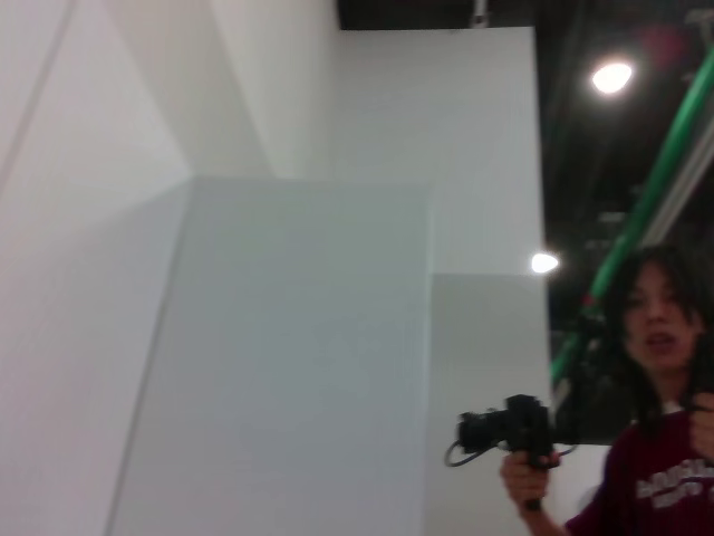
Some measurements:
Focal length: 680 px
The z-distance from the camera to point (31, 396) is 70.4 centimetres.
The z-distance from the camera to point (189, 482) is 88.3 centimetres.
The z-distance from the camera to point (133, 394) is 92.1 centimetres.
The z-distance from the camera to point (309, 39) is 209.0 centimetres.
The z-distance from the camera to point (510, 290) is 195.6 centimetres.
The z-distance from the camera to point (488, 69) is 228.8 centimetres.
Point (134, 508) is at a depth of 87.2 centimetres.
